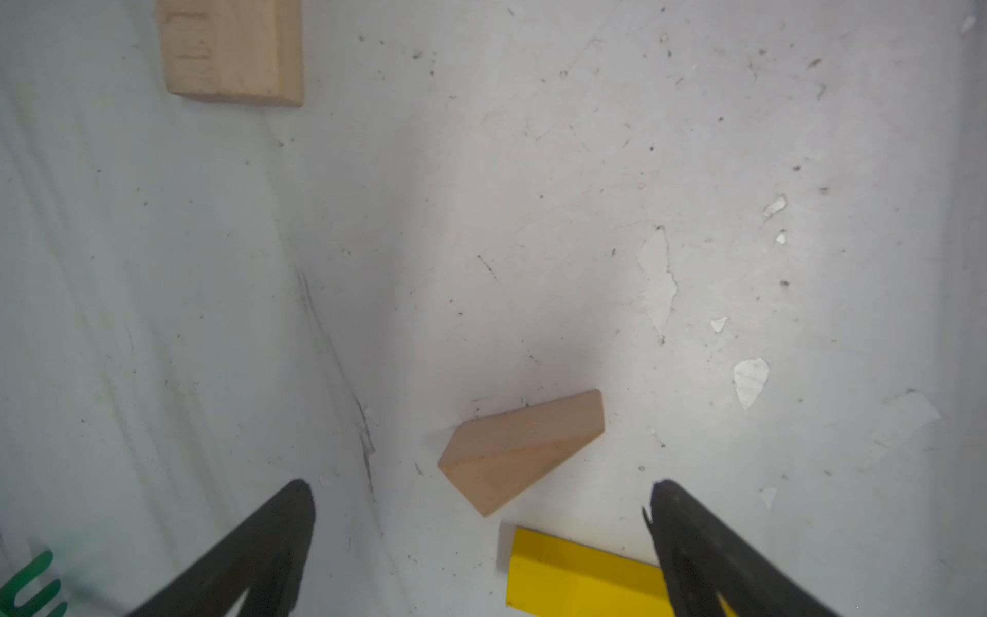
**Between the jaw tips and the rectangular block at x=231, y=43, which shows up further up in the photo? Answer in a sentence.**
In the photo, the rectangular block at x=231, y=43 appears further up.

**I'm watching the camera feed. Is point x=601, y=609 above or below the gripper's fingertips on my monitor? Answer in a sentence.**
Point x=601, y=609 appears below the gripper's fingertips in the image.

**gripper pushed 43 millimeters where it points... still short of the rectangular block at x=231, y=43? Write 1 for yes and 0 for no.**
1

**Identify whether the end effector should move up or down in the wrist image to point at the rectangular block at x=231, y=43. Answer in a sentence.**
To aim directly at the rectangular block at x=231, y=43, the end effector must shift, in its own camera frame, up.

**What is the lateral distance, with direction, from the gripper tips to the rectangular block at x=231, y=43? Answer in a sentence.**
Taken left-right from the claw, the rectangular block at x=231, y=43 is located 101 millimeters left.

